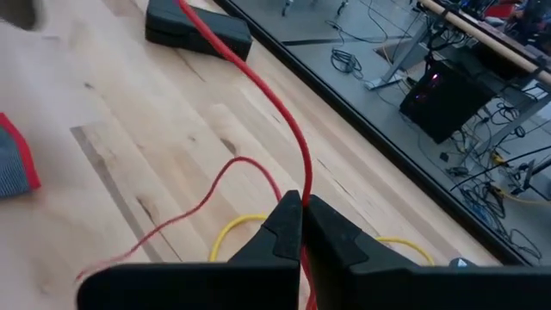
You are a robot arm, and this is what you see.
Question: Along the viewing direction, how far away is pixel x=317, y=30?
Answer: Roughly 2887 mm

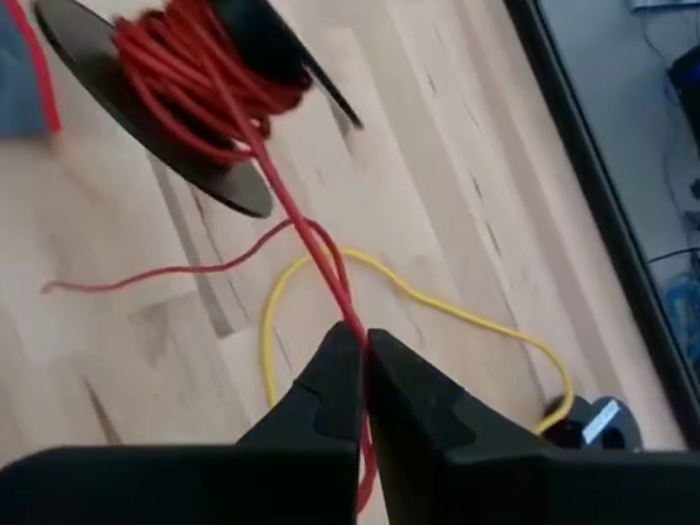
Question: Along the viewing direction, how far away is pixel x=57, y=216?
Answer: Roughly 236 mm

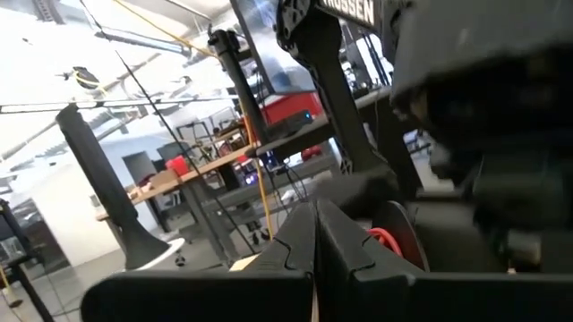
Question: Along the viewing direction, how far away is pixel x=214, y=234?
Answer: Roughly 2609 mm

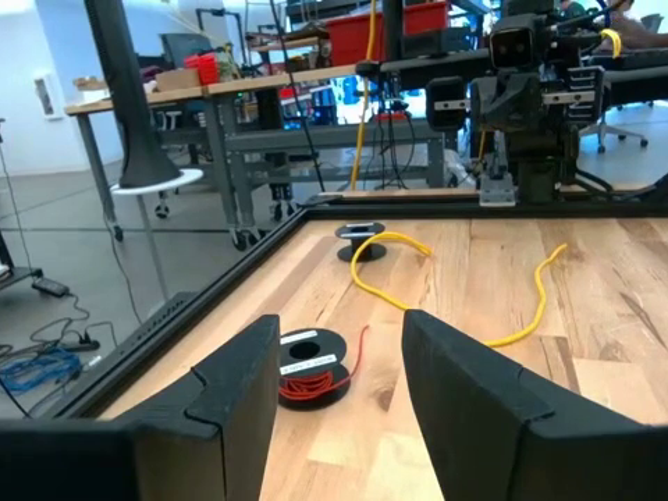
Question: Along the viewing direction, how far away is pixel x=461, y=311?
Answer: Roughly 462 mm

